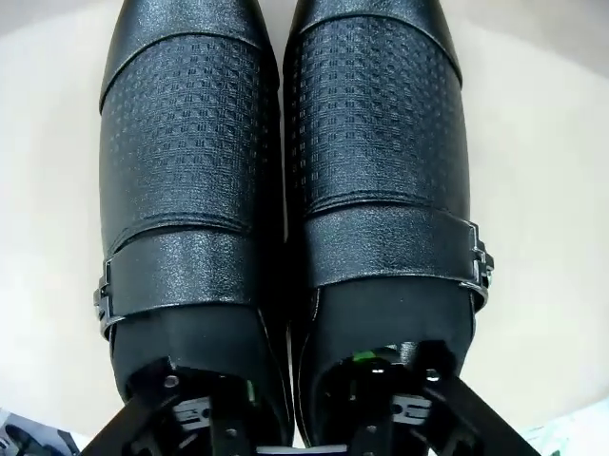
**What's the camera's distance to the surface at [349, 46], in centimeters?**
10.9 centimeters.

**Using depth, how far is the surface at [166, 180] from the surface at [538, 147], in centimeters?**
20.7 centimeters.

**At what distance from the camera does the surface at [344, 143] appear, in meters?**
0.109 meters.

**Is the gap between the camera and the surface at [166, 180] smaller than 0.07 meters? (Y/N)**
N.

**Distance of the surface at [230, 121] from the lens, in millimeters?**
110 millimeters.

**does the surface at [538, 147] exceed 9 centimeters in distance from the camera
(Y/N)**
Y.

